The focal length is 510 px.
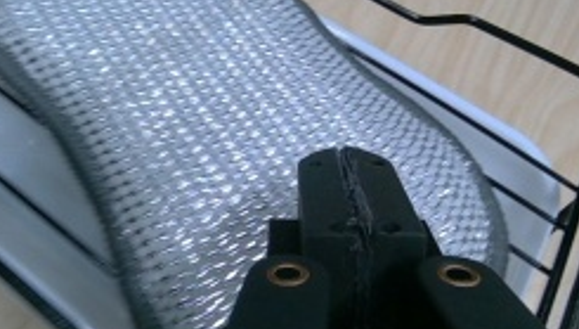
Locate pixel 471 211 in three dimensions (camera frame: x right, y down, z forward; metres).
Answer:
(0.042, 0.011, 0.119)

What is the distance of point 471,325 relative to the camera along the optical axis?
0.200ft

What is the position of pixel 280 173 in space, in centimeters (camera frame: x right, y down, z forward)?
(-0.2, 0.2, 11.1)

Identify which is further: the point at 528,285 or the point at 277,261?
the point at 528,285

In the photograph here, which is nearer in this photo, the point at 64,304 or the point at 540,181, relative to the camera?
the point at 64,304

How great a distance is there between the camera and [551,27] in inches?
10.41

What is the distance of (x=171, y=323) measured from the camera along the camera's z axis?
0.09 meters

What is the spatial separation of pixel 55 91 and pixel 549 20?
24.9 cm

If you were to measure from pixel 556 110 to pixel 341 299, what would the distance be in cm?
19.1

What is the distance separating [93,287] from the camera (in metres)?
0.14

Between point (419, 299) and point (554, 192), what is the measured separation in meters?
0.12

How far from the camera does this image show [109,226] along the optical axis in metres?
0.12

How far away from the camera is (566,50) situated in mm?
256

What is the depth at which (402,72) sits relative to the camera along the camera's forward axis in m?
0.20

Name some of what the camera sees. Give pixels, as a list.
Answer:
- silver sponge [194,98]
- black wire rack [457,20]

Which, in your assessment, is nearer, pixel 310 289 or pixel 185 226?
pixel 310 289

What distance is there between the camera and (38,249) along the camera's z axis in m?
0.15

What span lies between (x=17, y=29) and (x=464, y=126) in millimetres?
142
